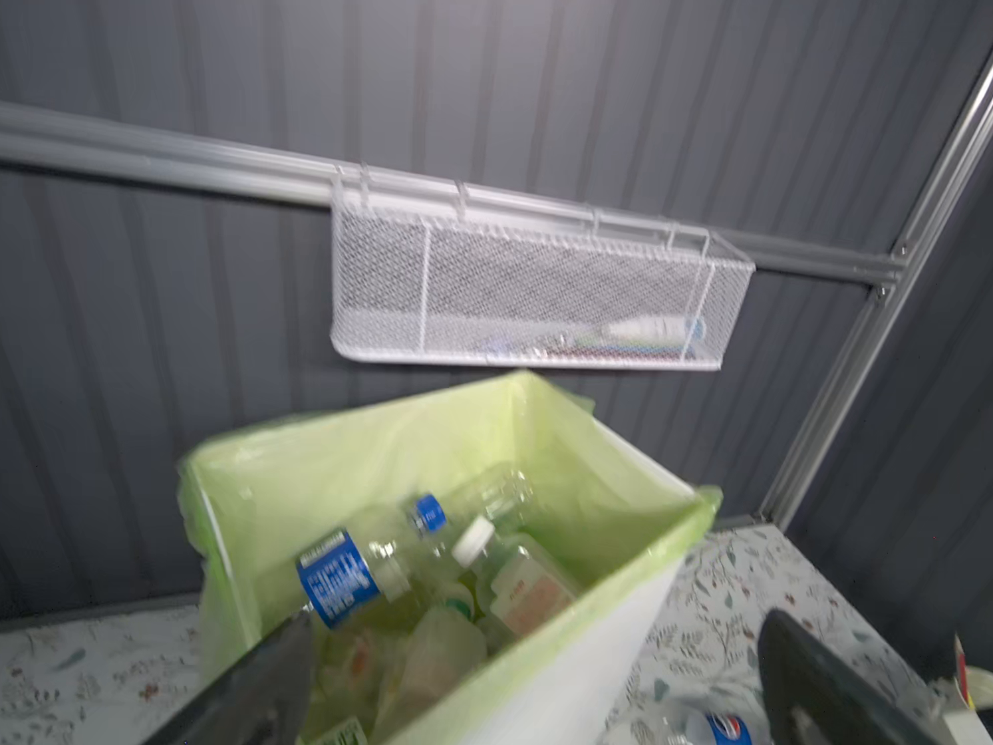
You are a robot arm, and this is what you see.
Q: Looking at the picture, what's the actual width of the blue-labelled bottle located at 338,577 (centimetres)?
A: about 10.2 centimetres
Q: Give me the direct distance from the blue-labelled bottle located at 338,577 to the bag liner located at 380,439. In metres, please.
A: about 0.100 metres
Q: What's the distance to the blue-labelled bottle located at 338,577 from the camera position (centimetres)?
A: about 33.7 centimetres
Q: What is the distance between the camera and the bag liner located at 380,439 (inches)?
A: about 14.4 inches
